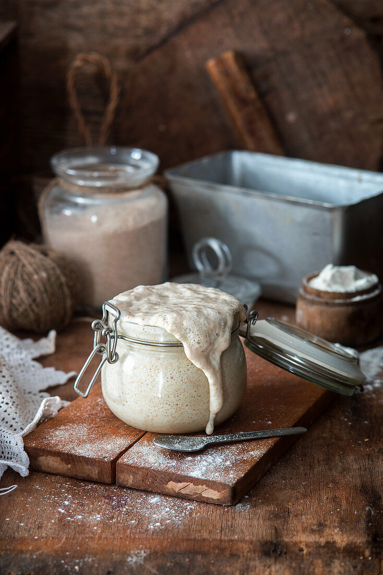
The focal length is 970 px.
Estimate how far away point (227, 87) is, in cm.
109.9
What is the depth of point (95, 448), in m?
0.662
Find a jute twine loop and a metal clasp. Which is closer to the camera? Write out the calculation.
Jute twine loop: pixel (74, 99), depth: about 111.2 cm
Metal clasp: pixel (101, 346), depth: about 67.5 cm
Comparison: 67.5 < 111.2
Answer: metal clasp
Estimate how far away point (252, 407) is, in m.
0.717
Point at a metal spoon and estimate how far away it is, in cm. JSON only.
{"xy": [219, 438], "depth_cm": 66.6}
